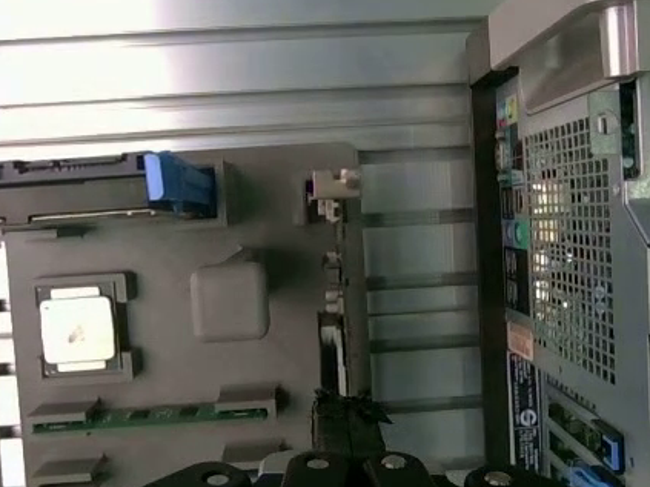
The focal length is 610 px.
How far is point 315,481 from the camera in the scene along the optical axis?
0.101 m

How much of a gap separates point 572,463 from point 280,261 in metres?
0.196

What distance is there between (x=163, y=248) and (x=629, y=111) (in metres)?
0.262

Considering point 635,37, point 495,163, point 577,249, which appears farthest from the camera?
point 495,163

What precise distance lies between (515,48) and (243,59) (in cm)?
16.7

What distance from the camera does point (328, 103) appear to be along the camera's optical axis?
37.8 cm

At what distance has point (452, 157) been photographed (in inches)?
15.08

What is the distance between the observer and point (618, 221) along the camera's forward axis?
0.236 m

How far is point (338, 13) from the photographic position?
0.375 m

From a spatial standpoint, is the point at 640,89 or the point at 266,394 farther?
the point at 266,394

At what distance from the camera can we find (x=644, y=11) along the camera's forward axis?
21.6 centimetres

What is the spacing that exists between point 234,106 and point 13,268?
0.168m

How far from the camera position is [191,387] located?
0.376m

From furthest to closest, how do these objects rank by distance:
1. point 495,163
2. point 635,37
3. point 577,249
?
1. point 495,163
2. point 577,249
3. point 635,37

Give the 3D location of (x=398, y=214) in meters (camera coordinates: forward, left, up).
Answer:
(0.384, -0.046, 0.019)

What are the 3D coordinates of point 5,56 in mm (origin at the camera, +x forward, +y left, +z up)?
(368, 199, 116)

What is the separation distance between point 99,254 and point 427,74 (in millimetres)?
233

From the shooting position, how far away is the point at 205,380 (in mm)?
377

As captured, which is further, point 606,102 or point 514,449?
point 514,449

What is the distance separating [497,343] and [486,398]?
0.035 m

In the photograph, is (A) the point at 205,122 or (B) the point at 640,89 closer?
(B) the point at 640,89

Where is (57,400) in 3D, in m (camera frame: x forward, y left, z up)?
(0.369, 0.164, -0.096)

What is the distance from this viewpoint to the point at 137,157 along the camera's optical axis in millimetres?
222
